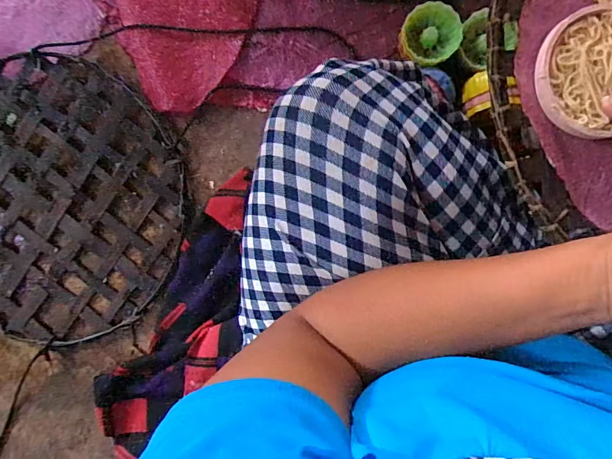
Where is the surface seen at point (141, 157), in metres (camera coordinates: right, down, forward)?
(-0.210, -0.092, 0.534)

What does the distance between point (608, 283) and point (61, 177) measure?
581 mm

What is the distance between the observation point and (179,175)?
533mm

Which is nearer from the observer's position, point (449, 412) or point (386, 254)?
point (449, 412)

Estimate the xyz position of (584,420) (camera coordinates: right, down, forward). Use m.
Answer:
(0.150, 0.103, 0.233)

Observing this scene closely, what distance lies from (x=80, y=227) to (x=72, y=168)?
0.075 metres

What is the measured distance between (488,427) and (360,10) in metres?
0.451

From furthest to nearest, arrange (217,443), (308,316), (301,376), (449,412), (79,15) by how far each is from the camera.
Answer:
(79,15) > (308,316) > (301,376) > (449,412) > (217,443)

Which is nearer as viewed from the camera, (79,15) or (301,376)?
(301,376)

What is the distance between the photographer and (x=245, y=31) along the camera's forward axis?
508mm

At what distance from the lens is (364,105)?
1.051ft

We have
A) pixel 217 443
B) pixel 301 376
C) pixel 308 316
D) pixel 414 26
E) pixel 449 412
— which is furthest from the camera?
pixel 414 26

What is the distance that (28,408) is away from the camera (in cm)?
56.1

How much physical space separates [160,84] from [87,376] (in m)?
0.390

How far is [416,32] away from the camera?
1.542 ft

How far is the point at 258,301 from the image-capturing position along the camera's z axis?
15.13 inches

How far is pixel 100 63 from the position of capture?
0.520 metres

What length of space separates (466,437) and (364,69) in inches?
10.59

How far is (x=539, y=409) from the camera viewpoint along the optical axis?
0.231 metres

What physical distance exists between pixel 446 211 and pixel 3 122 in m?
0.561

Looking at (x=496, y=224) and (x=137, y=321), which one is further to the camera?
(x=137, y=321)

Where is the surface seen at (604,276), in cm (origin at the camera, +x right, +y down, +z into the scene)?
(15.7, 2.4, 22.5)

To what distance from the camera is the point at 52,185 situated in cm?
54.4
